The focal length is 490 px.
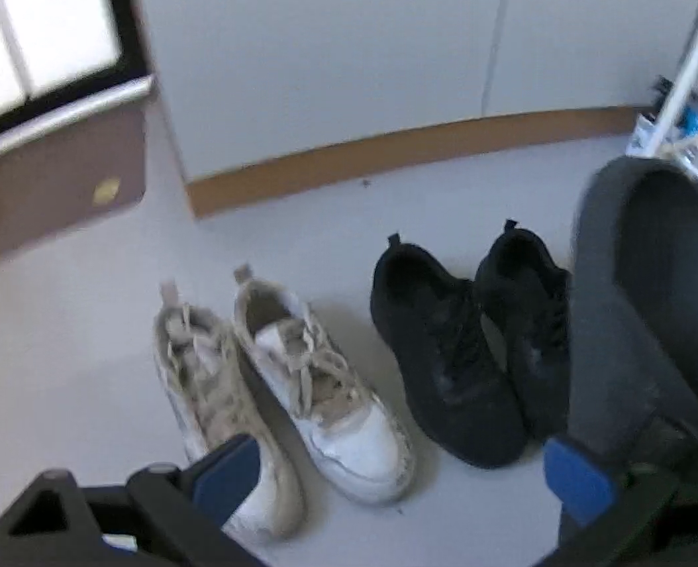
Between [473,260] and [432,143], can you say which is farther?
[432,143]

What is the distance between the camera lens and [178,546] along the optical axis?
0.068 meters

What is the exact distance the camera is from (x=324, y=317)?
2.067 feet

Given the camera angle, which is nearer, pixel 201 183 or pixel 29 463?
pixel 29 463

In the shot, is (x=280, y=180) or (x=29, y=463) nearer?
(x=29, y=463)

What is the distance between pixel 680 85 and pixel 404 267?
1.322ft

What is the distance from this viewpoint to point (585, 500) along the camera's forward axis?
0.322 feet

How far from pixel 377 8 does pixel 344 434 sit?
20.24 inches

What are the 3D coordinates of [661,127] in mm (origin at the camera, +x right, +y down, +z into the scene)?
(367, -198, 482)

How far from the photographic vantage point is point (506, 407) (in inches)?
19.03

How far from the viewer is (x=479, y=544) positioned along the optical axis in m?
0.437

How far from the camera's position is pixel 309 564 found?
1.419 ft

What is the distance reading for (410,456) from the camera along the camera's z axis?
0.466m

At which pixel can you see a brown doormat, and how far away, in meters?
(28, 195), 0.838 meters

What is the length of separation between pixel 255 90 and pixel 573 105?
56.8 centimetres

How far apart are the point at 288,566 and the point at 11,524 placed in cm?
43.5

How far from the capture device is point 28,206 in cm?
81.4

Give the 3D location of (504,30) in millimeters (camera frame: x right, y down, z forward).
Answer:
(219, -382, 637)
